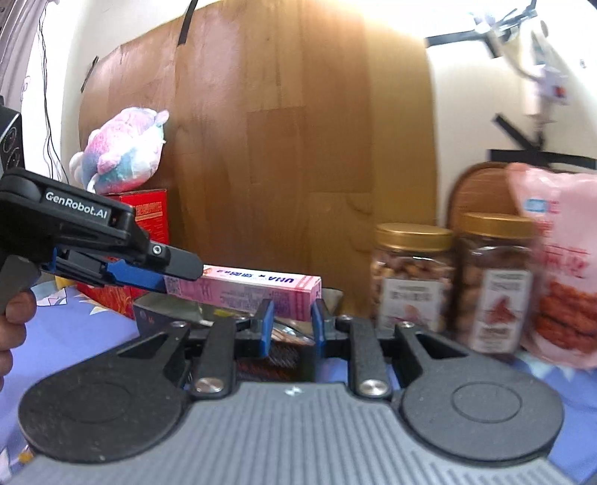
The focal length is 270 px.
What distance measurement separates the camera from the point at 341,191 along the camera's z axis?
360 millimetres

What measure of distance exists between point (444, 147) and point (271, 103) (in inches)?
9.48

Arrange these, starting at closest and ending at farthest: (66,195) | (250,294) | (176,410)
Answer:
(176,410) < (66,195) < (250,294)

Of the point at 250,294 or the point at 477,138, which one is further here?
the point at 477,138

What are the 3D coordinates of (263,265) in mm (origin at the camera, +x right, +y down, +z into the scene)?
(-44, 41, 427)

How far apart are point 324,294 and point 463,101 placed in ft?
1.007

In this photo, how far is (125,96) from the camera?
1.439 feet

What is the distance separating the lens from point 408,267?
10.32 inches

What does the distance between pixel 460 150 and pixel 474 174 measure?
1.39 inches

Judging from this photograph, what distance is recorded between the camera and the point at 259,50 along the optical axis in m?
0.337

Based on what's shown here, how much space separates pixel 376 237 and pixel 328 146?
136 millimetres

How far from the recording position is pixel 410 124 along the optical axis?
1.012 feet

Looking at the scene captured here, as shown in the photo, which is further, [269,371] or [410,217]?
[410,217]

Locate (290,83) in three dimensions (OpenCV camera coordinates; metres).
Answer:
(-0.002, -0.213, 0.337)

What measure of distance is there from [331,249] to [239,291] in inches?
9.59

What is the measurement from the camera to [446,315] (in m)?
0.258

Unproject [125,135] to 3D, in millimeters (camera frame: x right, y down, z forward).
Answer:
(-240, -150, 330)

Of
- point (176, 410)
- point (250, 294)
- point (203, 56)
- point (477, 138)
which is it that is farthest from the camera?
point (203, 56)

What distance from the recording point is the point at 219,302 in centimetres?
16.8

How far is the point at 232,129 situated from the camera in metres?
0.385

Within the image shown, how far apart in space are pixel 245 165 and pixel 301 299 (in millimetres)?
295

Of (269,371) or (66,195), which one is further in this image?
(269,371)

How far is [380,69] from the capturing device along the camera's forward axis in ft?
0.979
